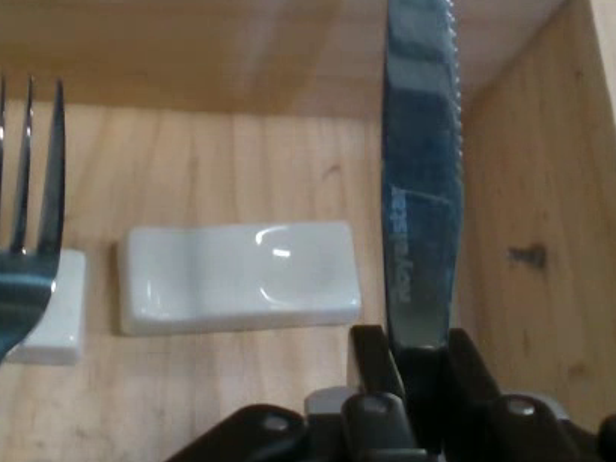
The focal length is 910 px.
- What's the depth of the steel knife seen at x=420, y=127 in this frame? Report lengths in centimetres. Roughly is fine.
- 17 cm.
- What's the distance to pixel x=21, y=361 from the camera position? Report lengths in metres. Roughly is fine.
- 0.27 m.
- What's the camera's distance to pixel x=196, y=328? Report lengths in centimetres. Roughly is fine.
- 28 cm.
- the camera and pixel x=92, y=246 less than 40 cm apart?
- Yes.
